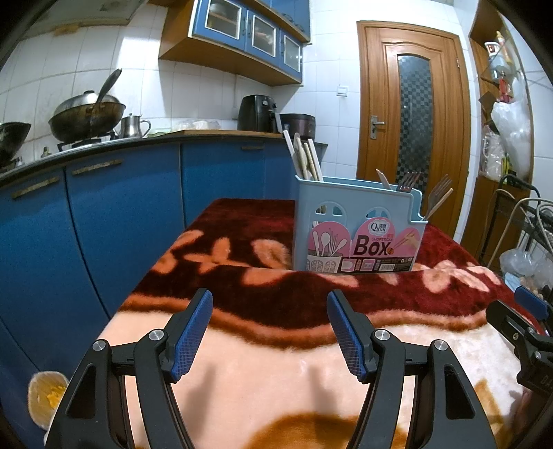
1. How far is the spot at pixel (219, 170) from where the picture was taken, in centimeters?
77.4 centimeters.
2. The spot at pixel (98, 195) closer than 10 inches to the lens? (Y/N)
N.
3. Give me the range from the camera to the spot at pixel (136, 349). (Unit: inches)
2.4 inches.
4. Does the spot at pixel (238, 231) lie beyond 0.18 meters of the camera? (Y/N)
Y.
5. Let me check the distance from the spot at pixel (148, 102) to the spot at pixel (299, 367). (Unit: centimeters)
124.0 centimeters.
